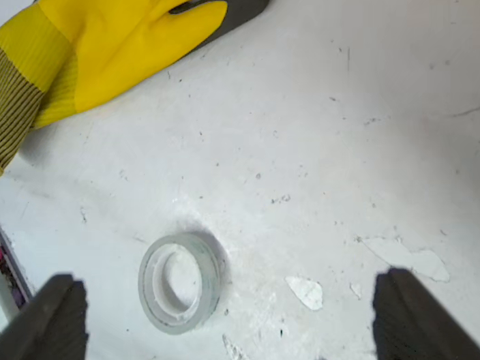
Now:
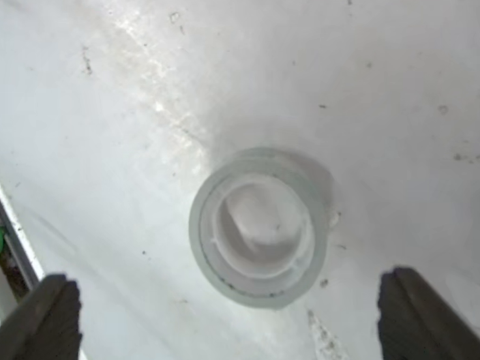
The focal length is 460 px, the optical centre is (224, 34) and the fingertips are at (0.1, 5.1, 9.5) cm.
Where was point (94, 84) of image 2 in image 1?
[88, 227]
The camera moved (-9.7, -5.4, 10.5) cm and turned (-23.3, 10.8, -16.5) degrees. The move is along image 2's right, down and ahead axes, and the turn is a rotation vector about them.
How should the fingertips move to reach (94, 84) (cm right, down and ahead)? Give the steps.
Match in image 1: (88, 227)
Lens distortion: small
With the camera's turn undone = (88, 227) rotated by (23.3, -10.8, 16.5) degrees = (-25, -20)
Disparity in x = -25 - 94 = -119 px
Pixels from centre = -25 - 224 = -249 px
Depth = (focal length * move right - pixels from centre * move ahead) / disparity = (460 * (-9.7) - (-249) * 10.5) / (-119) = (-4462 - (-2614.5)) / (-119) = -1847.5 / (-119) = 15.5 cm
Right of the camera = (x - centre x) * depth / focal length = (94 - 224) * 15.5 / 460 = -4.4 cm
Down from the camera = (y - centre y) * depth / focal length = (84 - 34) * 15.5 / 460 = 1.7 cm
Offset = (right, down, depth) - fingertips = (-4.4, 1.7, 15.5) - (0.1, 5.1, 9.5) = (-4.5, -3.4, 6.0) cm
Between the fingers? no
